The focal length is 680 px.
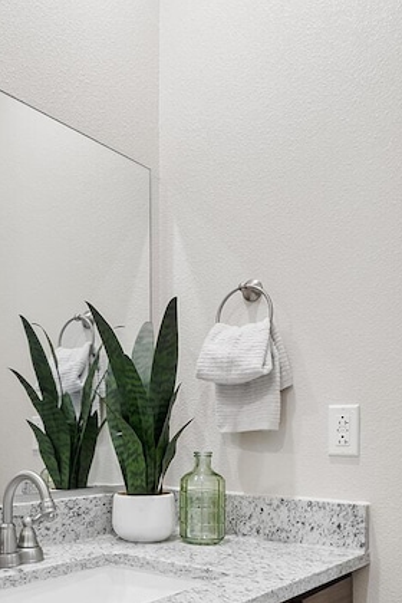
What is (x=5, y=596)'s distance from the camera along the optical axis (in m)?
1.11

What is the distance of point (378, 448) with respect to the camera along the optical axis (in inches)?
57.5

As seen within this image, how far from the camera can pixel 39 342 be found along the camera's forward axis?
154cm

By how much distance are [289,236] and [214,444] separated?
53 cm

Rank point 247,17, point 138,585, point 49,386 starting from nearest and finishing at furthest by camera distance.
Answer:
point 138,585 < point 49,386 < point 247,17

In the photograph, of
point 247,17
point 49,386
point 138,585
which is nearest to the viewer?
point 138,585

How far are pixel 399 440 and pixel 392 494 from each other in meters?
0.12

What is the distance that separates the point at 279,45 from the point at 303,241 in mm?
484

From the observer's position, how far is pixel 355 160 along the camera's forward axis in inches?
63.8

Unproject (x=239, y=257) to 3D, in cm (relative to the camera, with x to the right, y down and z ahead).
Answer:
(9, -10, 176)

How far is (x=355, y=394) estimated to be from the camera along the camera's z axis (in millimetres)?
1511

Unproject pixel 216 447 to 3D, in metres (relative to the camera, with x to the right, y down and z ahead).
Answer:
(0.04, 0.37, 1.71)

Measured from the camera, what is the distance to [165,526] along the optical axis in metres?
1.52

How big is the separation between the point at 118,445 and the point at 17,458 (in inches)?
9.9

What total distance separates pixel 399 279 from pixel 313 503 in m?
0.51

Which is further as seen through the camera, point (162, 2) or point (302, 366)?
point (162, 2)

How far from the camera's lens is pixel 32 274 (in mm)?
1555

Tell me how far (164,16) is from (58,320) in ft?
3.16

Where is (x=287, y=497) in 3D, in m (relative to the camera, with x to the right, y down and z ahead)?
(0.20, 0.46, 1.56)

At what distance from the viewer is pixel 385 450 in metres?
1.45

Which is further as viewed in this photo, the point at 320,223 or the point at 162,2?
the point at 162,2

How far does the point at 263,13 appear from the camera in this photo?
185 cm

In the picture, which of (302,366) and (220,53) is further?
(220,53)
